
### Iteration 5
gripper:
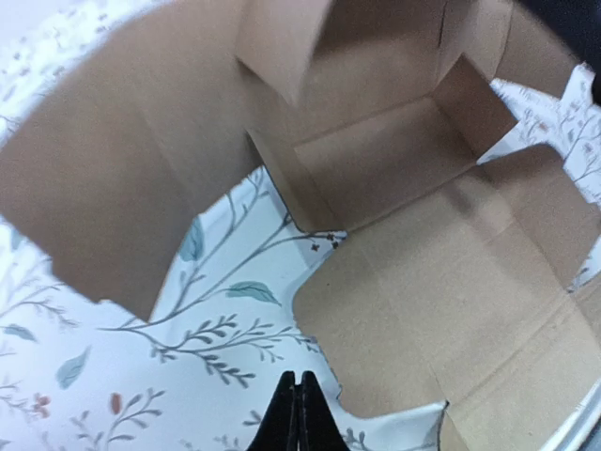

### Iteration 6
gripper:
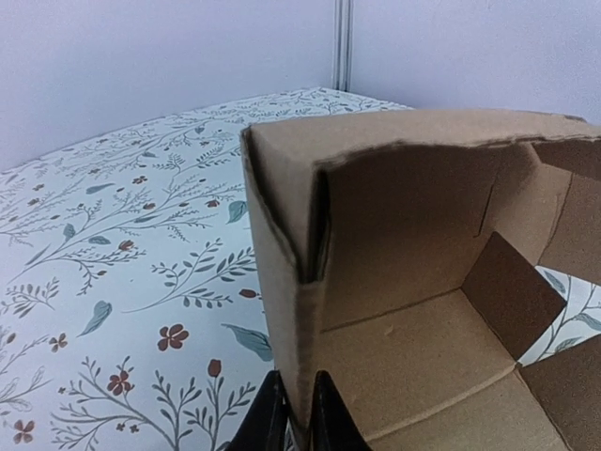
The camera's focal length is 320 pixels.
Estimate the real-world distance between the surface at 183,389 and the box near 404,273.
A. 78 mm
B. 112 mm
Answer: B
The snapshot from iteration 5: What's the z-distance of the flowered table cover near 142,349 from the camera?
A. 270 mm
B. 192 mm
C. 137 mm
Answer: C
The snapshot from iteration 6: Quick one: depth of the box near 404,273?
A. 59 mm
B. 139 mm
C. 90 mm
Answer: B
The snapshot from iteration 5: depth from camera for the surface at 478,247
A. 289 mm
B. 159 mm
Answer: B
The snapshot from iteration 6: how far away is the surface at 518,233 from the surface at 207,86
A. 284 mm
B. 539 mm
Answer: B
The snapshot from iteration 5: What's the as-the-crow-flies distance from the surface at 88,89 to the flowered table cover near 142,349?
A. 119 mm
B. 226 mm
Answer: A
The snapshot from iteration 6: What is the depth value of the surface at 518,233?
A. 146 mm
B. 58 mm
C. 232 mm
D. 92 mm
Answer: A
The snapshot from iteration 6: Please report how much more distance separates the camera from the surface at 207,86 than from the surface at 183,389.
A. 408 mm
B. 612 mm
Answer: A
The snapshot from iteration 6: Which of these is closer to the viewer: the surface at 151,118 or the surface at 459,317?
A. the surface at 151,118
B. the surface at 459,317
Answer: B
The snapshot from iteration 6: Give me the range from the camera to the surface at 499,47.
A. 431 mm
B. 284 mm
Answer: A
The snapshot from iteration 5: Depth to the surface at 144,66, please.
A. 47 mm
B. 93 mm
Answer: B
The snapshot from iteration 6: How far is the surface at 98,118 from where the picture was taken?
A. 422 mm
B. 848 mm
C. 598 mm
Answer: A
